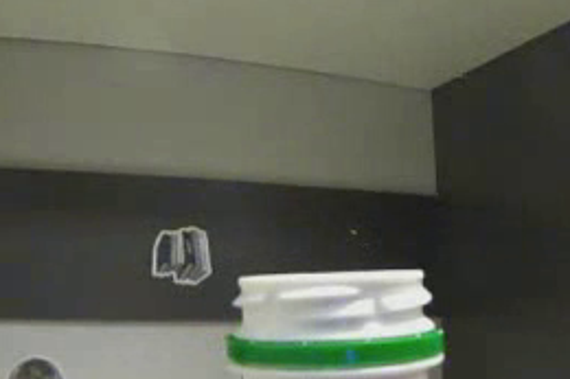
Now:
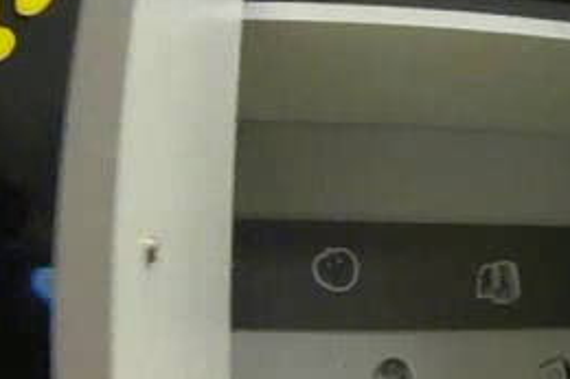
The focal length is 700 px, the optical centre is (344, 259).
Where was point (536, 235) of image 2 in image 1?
[236, 194]
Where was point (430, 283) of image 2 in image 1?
[87, 255]
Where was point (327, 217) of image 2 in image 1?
out of view
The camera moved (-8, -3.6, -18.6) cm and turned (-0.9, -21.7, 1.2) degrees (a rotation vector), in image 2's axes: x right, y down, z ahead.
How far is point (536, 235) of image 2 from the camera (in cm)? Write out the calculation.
In image 1: (236, 194)
Lens distortion: too large to triangulate
Depth: about 70.4 cm
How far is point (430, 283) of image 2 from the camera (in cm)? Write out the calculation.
In image 1: (87, 255)
Lens distortion: too large to triangulate
Depth: about 69.2 cm
